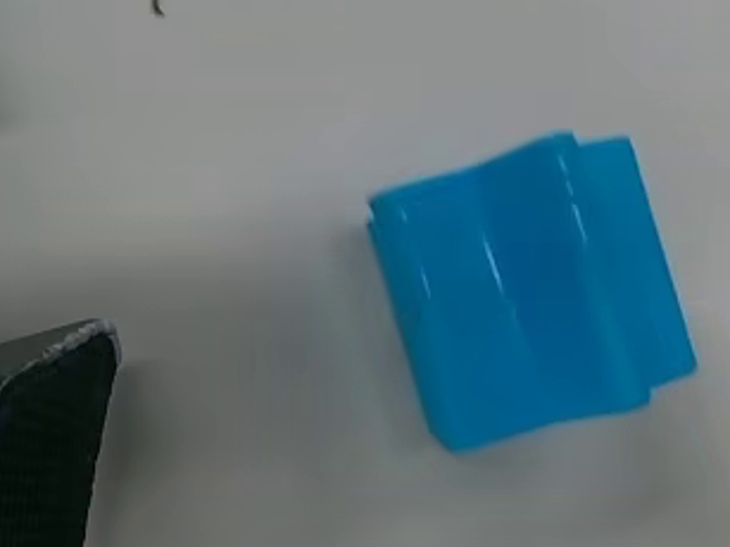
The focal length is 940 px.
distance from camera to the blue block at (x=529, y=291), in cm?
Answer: approximately 10.2 cm
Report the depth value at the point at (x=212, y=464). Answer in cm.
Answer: approximately 10.7 cm
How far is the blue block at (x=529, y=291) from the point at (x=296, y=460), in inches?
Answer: approximately 1.3 in
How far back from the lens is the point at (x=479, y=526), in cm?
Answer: approximately 11.6 cm
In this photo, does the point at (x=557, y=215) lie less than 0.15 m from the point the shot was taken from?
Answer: yes
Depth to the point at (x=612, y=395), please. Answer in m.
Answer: approximately 0.100 m
